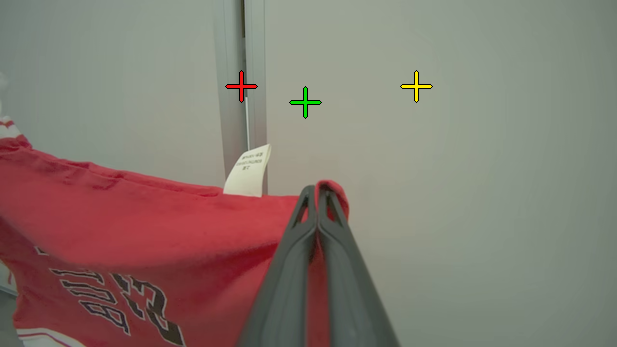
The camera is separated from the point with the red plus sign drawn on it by 36.1 centimeters.
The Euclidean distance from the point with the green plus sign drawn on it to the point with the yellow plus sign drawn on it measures 14.9 centimeters.
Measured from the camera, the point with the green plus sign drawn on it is 34.2 centimeters away.
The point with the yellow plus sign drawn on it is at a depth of 30.9 centimeters.
